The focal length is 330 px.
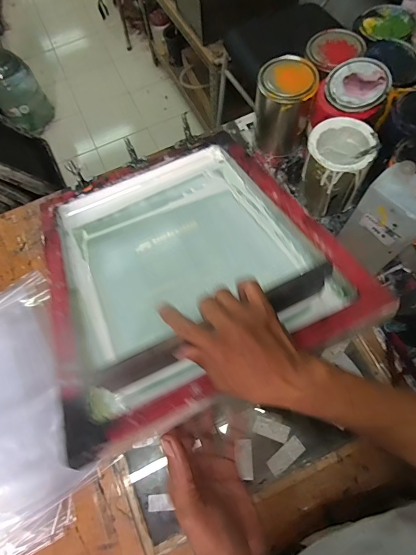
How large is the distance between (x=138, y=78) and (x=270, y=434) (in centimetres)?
194.4

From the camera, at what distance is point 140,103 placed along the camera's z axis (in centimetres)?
178.1

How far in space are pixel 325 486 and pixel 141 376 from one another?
1.091ft

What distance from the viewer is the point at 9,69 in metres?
1.484

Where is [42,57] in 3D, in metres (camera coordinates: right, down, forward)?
(-0.970, -1.294, 1.962)

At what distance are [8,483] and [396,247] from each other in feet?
2.276

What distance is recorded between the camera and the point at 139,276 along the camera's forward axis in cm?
53.1

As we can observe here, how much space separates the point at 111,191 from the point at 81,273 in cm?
20.1

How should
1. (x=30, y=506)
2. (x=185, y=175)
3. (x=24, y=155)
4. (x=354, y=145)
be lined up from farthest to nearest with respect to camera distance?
(x=24, y=155), (x=185, y=175), (x=354, y=145), (x=30, y=506)

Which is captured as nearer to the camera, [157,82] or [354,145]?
[354,145]

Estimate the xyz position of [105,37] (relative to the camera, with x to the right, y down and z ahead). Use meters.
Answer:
(-0.594, -1.390, 1.937)

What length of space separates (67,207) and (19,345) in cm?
27.1

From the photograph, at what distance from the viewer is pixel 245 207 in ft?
1.919

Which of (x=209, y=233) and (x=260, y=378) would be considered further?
(x=209, y=233)

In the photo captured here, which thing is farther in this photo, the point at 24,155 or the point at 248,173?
the point at 24,155

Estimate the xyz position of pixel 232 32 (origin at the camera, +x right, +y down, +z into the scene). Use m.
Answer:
(0.069, -0.675, 0.922)

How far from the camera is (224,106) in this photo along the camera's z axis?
1152 millimetres

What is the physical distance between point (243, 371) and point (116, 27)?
89.38 inches

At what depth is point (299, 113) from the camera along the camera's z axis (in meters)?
0.632

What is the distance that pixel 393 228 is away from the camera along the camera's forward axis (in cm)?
48.1

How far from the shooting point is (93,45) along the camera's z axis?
193.9 cm

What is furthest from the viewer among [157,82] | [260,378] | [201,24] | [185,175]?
[157,82]

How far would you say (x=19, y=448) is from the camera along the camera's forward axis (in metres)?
0.538
